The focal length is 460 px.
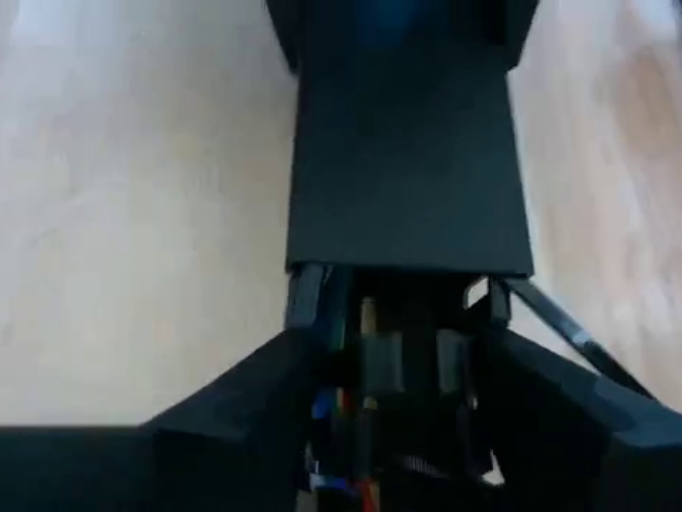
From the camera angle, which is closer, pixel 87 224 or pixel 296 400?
pixel 296 400

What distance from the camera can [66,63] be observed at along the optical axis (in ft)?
0.447

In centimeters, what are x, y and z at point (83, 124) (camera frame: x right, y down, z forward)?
(-7.5, -3.8, 13.2)

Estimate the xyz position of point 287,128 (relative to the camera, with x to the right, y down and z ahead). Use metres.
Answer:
(-0.017, -0.040, 0.145)

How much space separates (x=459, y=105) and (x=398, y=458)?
7.1 centimetres

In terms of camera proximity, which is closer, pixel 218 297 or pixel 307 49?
pixel 307 49

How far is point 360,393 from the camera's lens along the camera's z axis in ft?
0.275

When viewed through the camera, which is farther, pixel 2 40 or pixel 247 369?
pixel 2 40

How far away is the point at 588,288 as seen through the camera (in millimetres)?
150

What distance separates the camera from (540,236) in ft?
0.498

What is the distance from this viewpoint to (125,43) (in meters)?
0.142

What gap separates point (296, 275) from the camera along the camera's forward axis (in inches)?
3.46

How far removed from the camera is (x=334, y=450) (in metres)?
0.082

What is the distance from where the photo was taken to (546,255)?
5.90 inches

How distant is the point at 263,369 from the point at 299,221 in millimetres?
28

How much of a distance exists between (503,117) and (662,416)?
0.063 metres

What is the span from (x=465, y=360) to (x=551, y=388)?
22 millimetres

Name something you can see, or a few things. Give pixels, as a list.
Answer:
- cables (370, 494)
- thin dark strip (567, 326)
